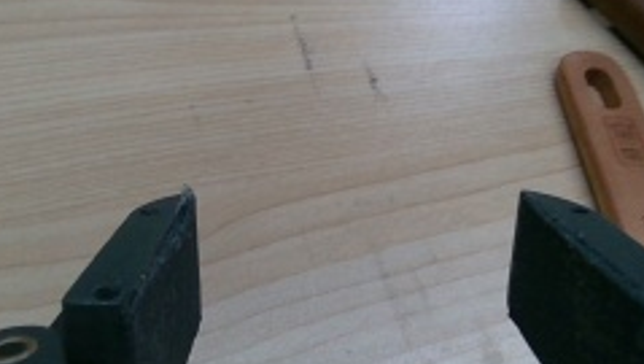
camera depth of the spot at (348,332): 15.5 cm
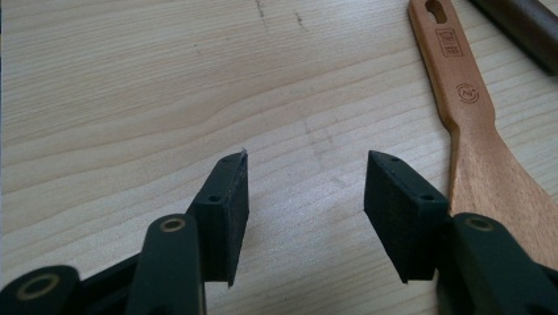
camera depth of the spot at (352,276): 12.0 cm
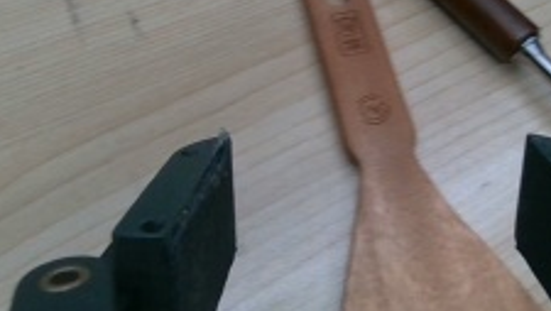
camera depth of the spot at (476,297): 15.6 cm
